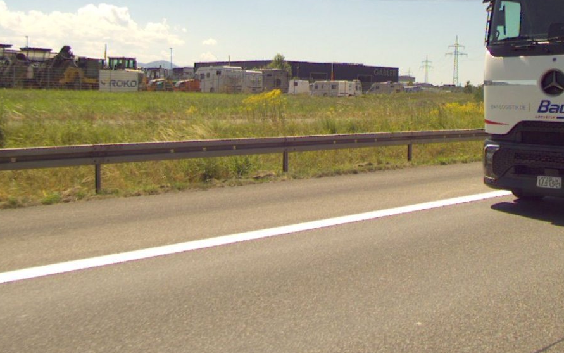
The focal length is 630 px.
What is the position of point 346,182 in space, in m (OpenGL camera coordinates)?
(1.13, -0.10, -11.15)

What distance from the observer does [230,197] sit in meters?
9.60

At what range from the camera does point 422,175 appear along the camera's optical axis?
12.2 m

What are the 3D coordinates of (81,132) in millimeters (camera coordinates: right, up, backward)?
(-4414, 930, -13822)

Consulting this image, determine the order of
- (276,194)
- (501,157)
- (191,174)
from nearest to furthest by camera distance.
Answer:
(501,157) < (276,194) < (191,174)

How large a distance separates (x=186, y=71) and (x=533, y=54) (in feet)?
159

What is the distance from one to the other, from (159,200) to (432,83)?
72786 millimetres

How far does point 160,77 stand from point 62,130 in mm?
52373

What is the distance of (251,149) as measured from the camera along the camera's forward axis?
1191cm

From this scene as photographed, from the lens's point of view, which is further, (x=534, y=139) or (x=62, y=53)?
(x=62, y=53)

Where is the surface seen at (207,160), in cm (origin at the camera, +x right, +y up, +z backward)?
(-158, 35, -1339)

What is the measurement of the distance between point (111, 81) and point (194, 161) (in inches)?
1569

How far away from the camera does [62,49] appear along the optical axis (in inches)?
1973

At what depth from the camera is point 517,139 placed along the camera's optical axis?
344 inches

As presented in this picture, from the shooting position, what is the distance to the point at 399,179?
38.2 ft

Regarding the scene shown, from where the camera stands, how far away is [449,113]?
22665 millimetres

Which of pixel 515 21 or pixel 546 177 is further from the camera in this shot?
pixel 515 21

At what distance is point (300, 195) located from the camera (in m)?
9.80

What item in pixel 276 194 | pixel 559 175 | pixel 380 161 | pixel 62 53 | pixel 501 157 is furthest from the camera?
pixel 62 53

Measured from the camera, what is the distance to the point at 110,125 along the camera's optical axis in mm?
14624

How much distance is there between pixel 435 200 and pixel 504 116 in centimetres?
160

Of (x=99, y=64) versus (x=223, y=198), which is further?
(x=99, y=64)

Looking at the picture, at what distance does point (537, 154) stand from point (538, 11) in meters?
2.42
